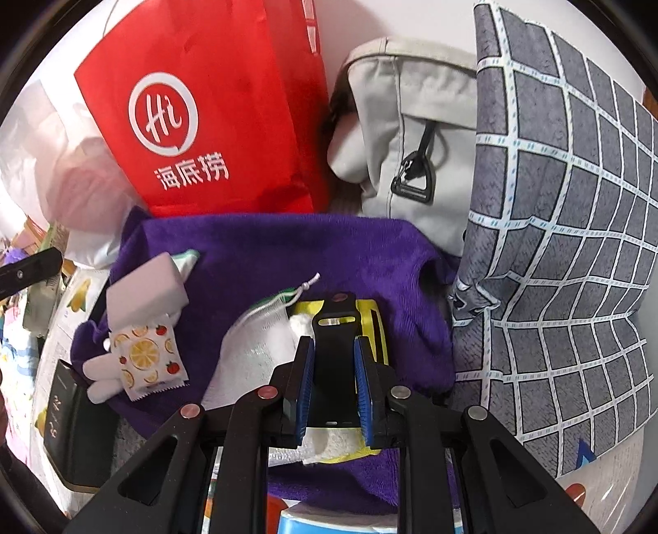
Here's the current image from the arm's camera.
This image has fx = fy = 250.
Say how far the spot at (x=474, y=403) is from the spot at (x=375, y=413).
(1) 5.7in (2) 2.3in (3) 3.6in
3
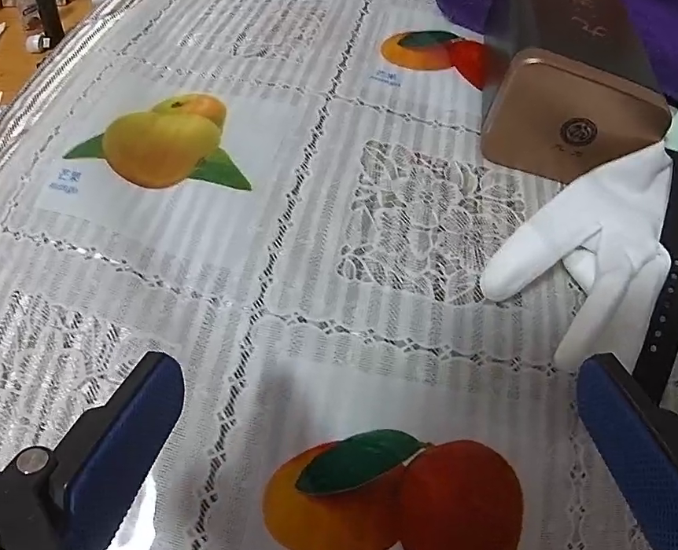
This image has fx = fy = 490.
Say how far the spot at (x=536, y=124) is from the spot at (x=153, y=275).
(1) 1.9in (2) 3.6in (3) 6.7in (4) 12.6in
3
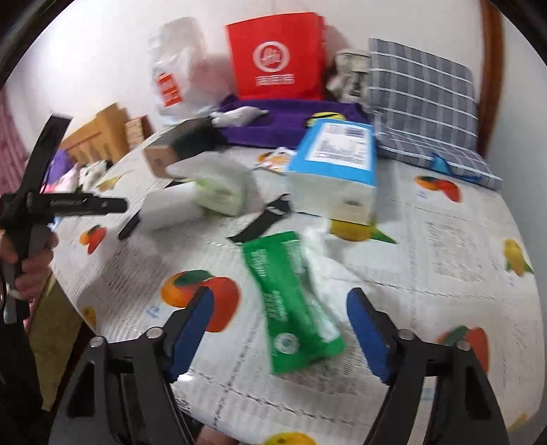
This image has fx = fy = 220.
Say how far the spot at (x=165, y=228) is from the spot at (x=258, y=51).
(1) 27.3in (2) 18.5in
2
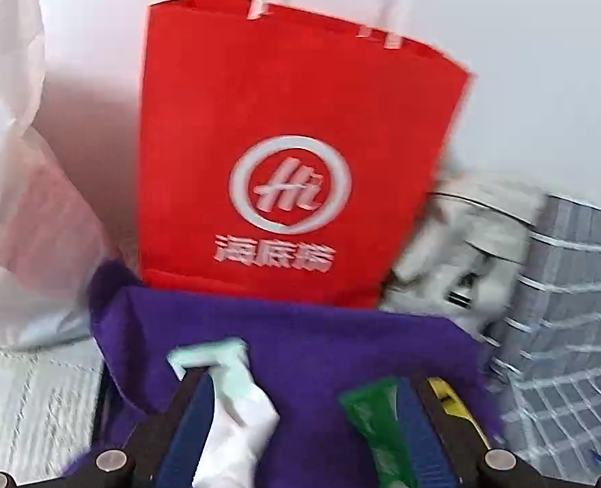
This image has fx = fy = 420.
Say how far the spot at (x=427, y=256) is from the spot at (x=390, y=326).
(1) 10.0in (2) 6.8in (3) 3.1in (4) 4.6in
3
